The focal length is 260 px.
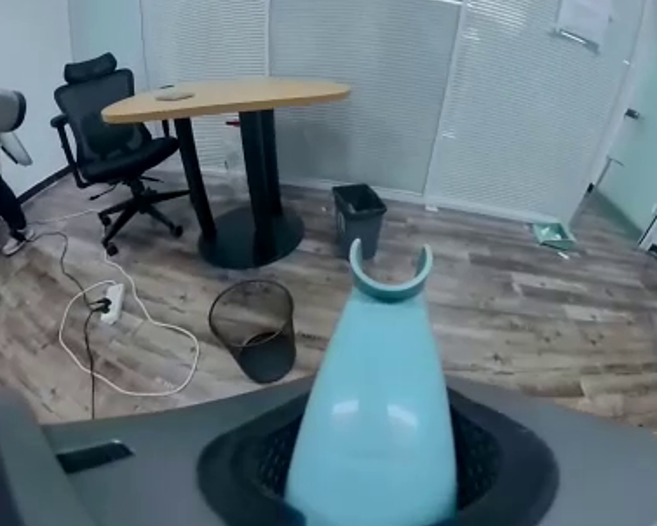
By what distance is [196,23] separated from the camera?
1250 millimetres

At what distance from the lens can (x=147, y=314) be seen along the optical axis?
101.4 centimetres

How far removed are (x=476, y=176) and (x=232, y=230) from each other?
1.50 meters

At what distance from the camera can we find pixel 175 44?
136.5 cm

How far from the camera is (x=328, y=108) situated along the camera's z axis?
1437mm

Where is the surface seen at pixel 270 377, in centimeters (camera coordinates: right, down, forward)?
(-19.0, 36.3, 82.2)

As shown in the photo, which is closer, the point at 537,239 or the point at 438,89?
the point at 438,89

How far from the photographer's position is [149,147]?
4.199 ft

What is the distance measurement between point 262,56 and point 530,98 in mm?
1594

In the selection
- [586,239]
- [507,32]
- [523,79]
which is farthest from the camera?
[586,239]

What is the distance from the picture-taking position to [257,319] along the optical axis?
3.251 ft

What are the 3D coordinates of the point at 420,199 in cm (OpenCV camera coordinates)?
(61.0, -42.6, 164.1)

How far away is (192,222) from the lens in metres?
1.50

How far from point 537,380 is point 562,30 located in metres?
1.73

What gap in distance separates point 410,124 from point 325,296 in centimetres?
109.8

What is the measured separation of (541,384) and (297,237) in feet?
4.18

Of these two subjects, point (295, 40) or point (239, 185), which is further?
point (239, 185)

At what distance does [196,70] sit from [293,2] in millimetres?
802

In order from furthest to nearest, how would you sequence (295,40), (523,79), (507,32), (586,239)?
1. (586,239)
2. (295,40)
3. (523,79)
4. (507,32)

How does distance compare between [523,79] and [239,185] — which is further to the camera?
[239,185]

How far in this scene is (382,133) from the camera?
144.2 cm

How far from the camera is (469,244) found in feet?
4.35

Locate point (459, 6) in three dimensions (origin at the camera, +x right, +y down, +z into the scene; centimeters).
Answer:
(59.6, -130.1, 85.7)
